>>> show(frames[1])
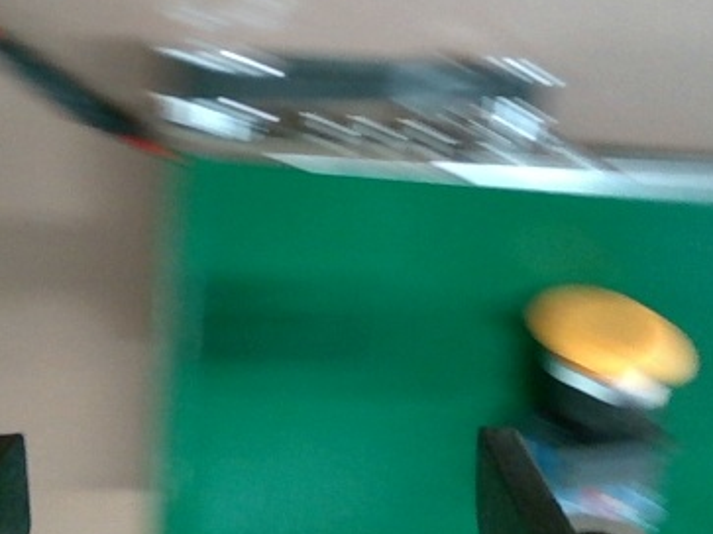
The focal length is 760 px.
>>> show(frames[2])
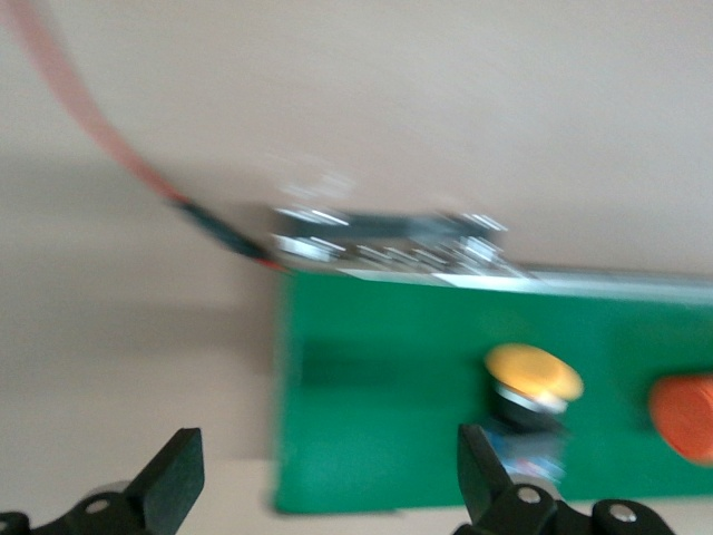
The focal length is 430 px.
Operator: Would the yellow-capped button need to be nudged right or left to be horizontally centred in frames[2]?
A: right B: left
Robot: B: left
